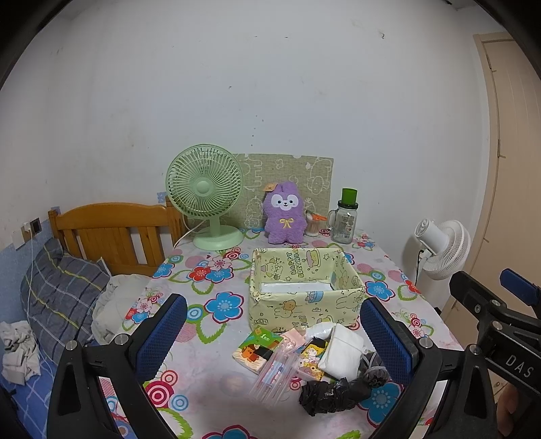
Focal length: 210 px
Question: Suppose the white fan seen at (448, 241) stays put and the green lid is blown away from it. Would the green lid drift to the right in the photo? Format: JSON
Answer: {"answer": "no"}

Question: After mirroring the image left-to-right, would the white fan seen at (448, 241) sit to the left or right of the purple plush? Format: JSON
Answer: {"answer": "left"}

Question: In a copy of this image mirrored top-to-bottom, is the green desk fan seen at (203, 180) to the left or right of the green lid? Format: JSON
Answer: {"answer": "left"}

